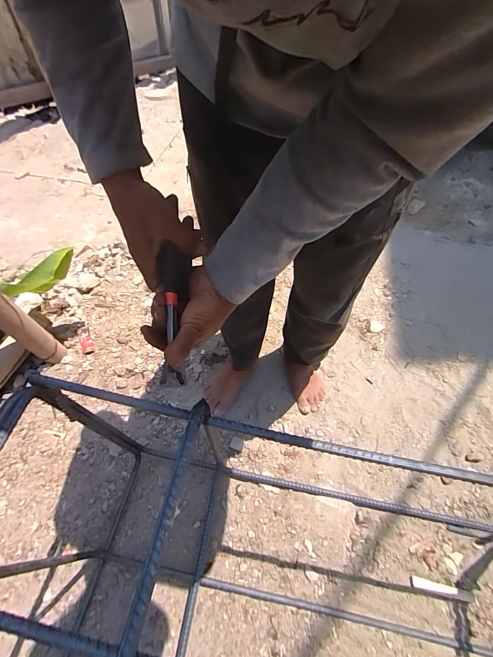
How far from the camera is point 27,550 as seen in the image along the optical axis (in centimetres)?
69.8

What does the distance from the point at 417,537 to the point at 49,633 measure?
70.8 centimetres

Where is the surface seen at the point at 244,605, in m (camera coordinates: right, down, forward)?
(-0.005, 0.558, 0.641)

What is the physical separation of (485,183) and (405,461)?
1440 millimetres

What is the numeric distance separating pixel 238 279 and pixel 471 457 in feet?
2.579

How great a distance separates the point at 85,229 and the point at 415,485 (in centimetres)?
138.3

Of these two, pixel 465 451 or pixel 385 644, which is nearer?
pixel 385 644

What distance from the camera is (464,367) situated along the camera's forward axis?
2.958ft

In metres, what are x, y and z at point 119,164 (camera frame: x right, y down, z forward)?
(-0.134, -0.174, 0.338)

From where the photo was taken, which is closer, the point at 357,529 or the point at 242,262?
the point at 242,262

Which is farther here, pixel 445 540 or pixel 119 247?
pixel 119 247

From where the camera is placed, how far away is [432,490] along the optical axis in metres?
0.742

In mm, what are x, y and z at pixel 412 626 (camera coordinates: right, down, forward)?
(317, 568, 608)

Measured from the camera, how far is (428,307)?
1049 millimetres

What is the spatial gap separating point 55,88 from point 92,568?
85.0 centimetres

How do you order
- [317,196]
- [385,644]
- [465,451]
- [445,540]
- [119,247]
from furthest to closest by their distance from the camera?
[119,247], [465,451], [445,540], [385,644], [317,196]

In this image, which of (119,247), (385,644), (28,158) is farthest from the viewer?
(28,158)

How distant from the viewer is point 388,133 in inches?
8.85

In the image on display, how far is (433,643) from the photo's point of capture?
1.949ft

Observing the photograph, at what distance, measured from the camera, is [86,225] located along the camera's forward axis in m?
1.271

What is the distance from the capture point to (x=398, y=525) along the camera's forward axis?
705 millimetres

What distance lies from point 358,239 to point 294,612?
71.5 cm

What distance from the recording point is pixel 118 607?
2.135 ft
